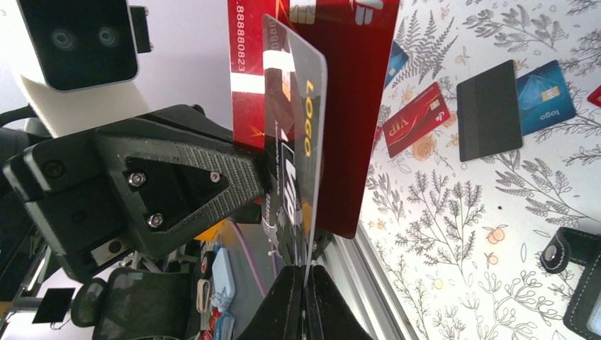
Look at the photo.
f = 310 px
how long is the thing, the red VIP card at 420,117 It's 8.2 cm long.
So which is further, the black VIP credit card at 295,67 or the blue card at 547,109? That would be the blue card.
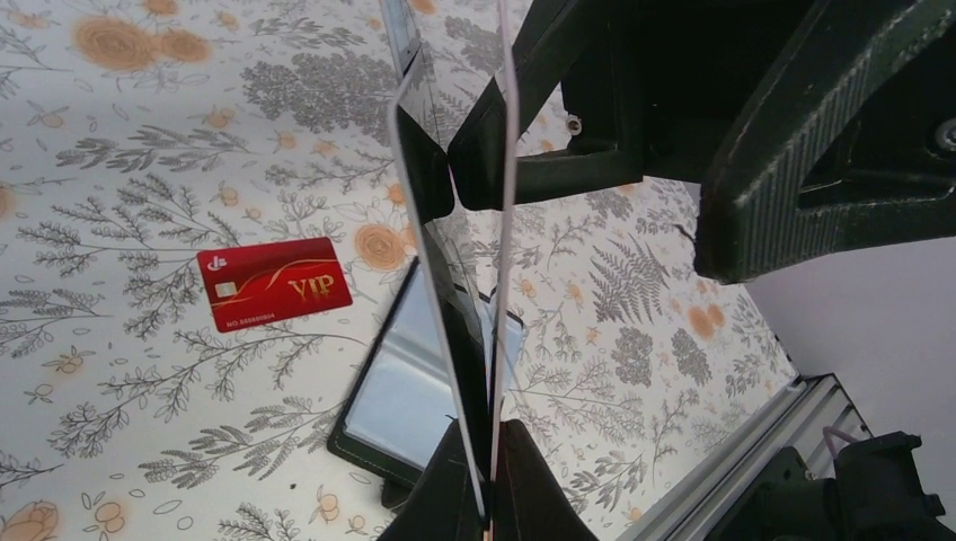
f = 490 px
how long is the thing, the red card It's 8.4 cm long.
